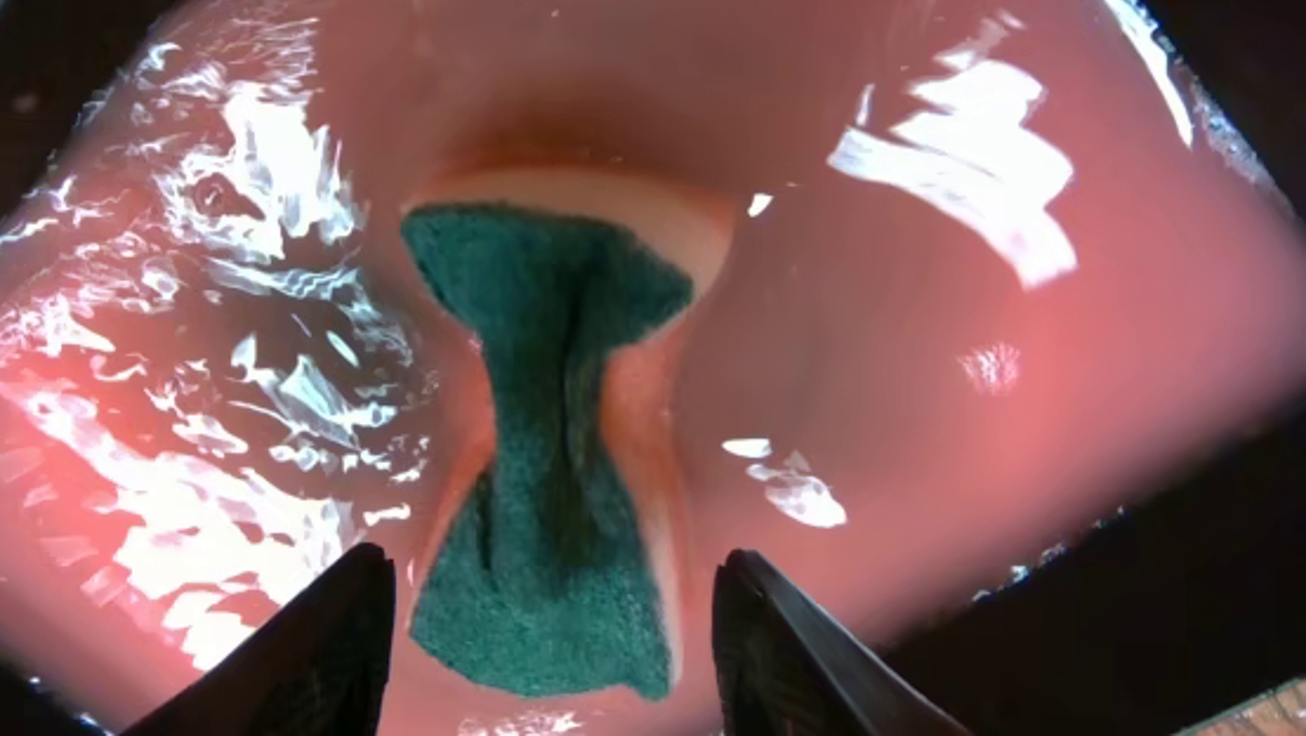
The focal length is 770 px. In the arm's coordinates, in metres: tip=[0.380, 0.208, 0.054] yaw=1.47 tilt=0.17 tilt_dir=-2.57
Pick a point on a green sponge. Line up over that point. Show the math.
Green sponge: at (538, 609)
Where the gripper would land: (565, 477)
Error right in the image ≈ -0.004 m
Error up in the image ≈ -0.027 m
Image right, in the arm's axes = (cos(yaw), sin(yaw)) = (cos(1.47), sin(1.47)) = (0.101, 0.995)
Image up, in the arm's axes = (-sin(yaw), cos(yaw)) = (-0.995, 0.101)
Move = error right × image right + error up × image up = -0.004 × (0.101, 0.995) + (-0.027) × (-0.995, 0.101) = (0.026, -0.007) m
Goal = tip + move = (0.380, 0.208) + (0.026, -0.007) = (0.406, 0.201) m
Distance to move = √(0.026² + (-0.007)²) = 0.027 m
Lined up already (within 0.02 m)? 0.027 ≥ 0.02, so no
